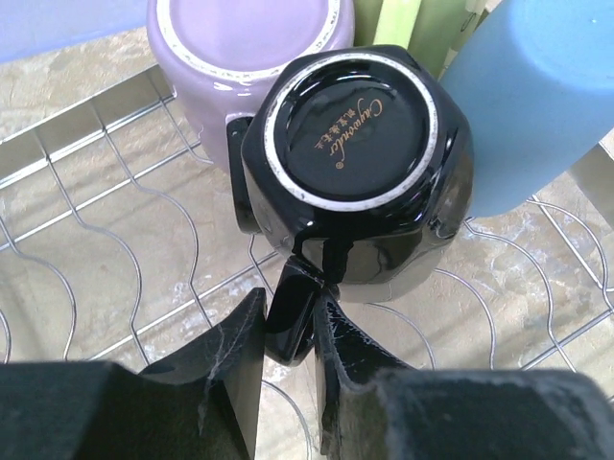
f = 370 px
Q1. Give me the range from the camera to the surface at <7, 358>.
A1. About 0.242 m from the camera.

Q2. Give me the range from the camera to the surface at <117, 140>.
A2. About 0.276 m from the camera.

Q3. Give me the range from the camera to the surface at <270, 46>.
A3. About 0.140 m from the camera.

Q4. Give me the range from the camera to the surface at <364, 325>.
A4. About 0.246 m from the camera.

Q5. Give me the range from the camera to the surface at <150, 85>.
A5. About 0.231 m from the camera.

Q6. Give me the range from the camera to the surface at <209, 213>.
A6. About 0.263 m from the camera.

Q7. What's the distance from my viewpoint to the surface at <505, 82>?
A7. Close to 0.132 m.

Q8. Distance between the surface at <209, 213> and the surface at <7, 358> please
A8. approx 0.161 m

